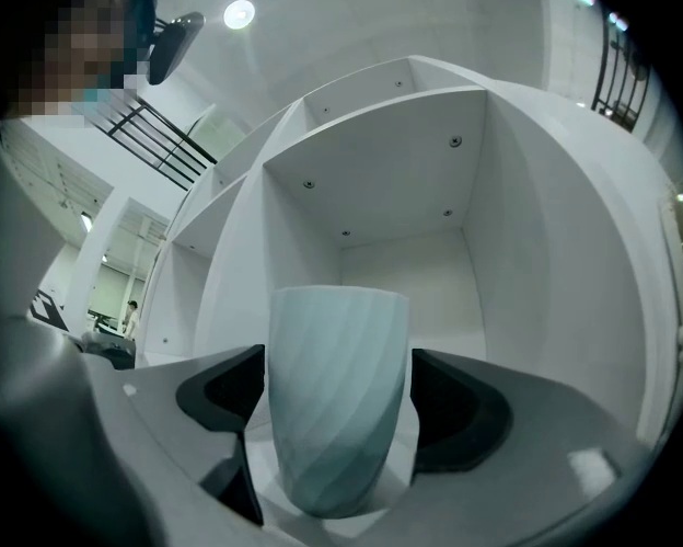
Prompt: depth of the cup at column 336, row 398
Answer in a sentence.
Response: The cup at column 336, row 398 sits 48mm from the camera.

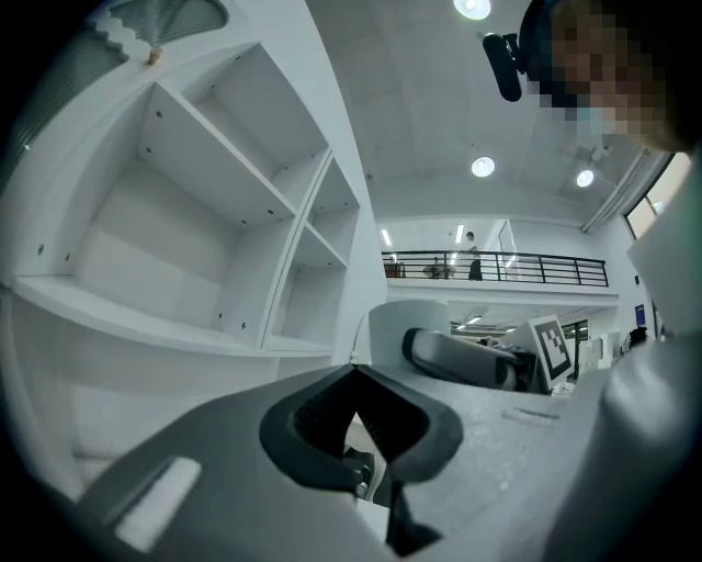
Prompt: depth of the cup at column 408, row 317
Answer in a sentence.
Response: The cup at column 408, row 317 sits 117mm from the camera.

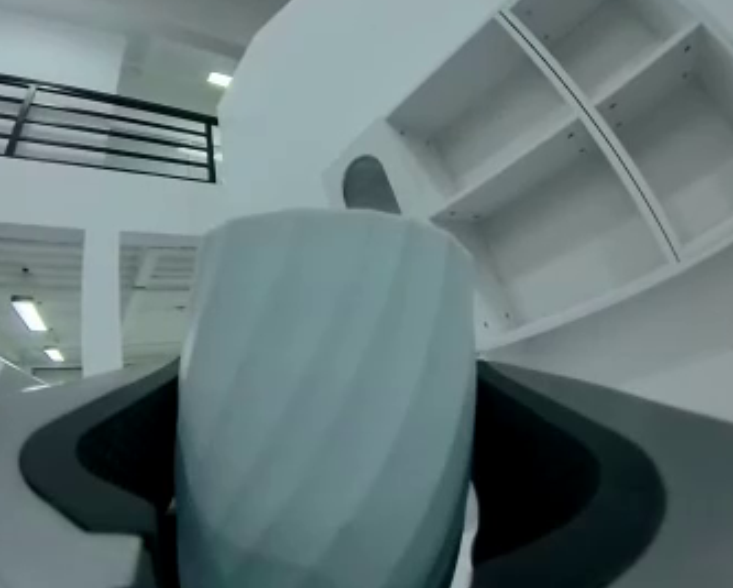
Prompt: depth of the cup at column 322, row 474
Answer in a sentence.
Response: The cup at column 322, row 474 sits 73mm from the camera.

